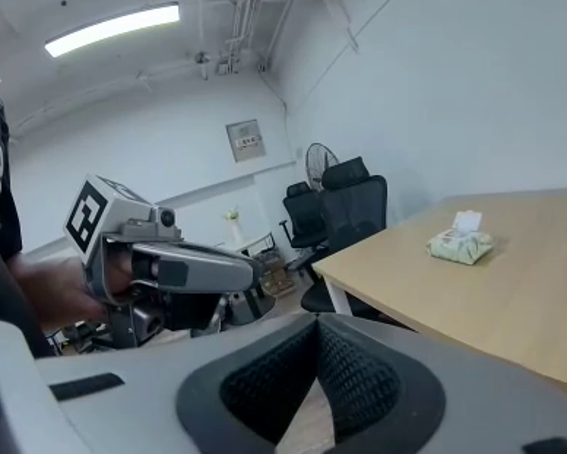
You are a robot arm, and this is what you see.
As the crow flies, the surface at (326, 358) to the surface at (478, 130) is one thousand three hundred fifty-nine millimetres.
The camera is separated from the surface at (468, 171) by nine hundred sixty-six millimetres.
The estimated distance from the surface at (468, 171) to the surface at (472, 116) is three hundred twenty-three millimetres.
